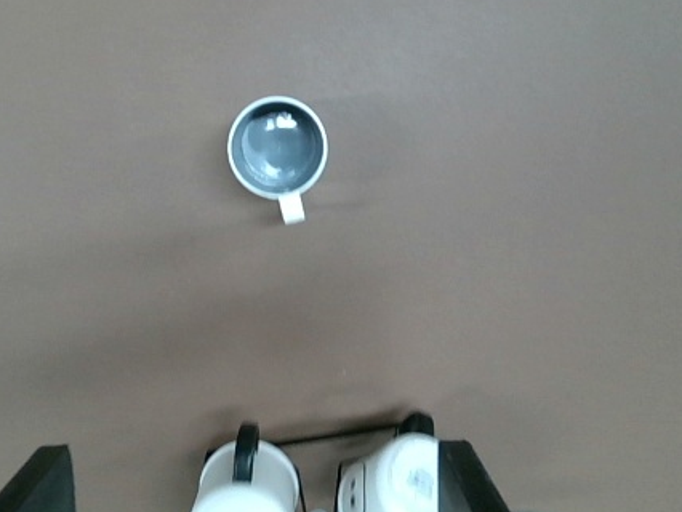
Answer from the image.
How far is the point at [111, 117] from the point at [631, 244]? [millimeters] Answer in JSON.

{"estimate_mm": 532}

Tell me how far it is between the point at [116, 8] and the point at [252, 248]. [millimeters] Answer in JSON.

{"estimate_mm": 264}

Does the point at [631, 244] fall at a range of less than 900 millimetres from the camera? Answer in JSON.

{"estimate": true}

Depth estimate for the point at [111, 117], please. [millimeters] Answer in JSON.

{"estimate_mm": 581}

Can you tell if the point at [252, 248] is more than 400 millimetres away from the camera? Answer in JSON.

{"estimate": true}

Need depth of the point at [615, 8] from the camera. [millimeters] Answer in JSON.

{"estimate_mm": 594}

